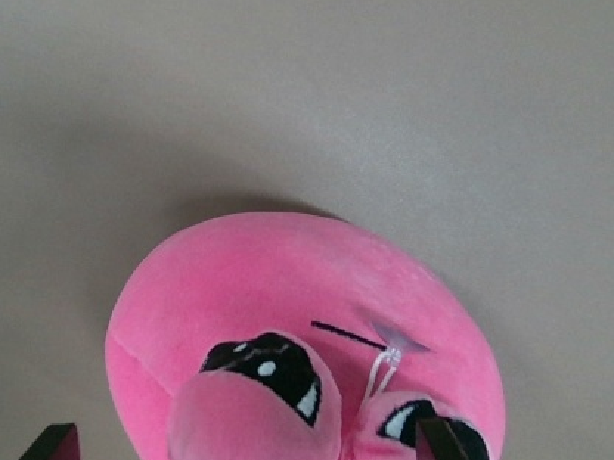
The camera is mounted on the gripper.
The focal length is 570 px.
Please report the left/right offset of the toy near (298, 369) from the gripper. Give it in mm.
Answer:
15mm to the right.
Depth to the toy near (298, 369), please. Give it in mm.
Answer:
173mm.
Am I supposed to move up or down in my camera frame to point at the toy near (298, 369)?
Answer:
Up.
